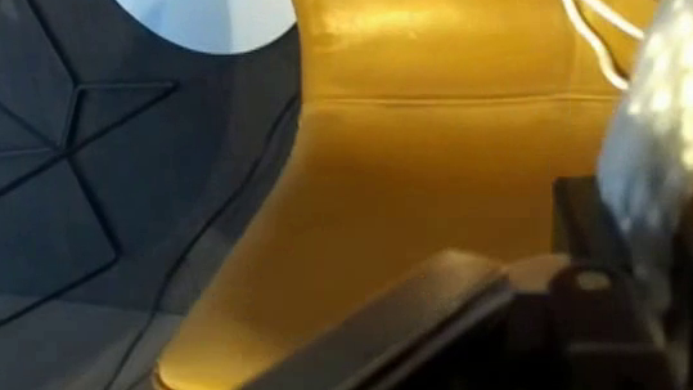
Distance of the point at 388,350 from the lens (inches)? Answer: 4.4
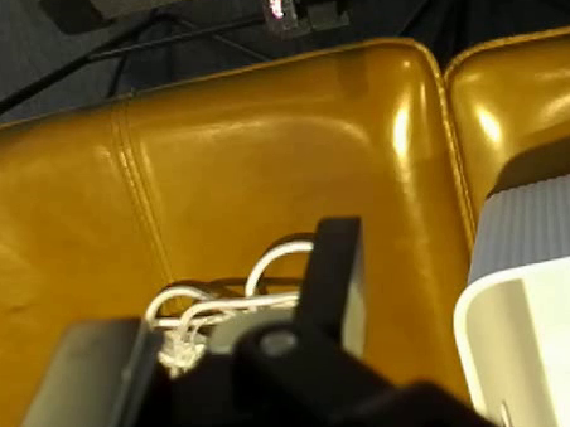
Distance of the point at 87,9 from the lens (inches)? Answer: 21.5
